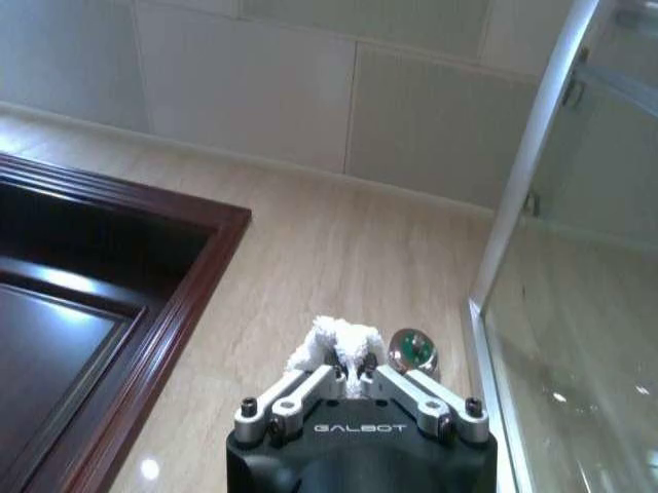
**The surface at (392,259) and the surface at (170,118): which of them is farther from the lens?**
the surface at (170,118)

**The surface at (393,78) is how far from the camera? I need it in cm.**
85.2 centimeters

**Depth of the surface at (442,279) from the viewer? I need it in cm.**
77.6 centimeters

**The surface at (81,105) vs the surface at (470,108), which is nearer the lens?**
the surface at (470,108)

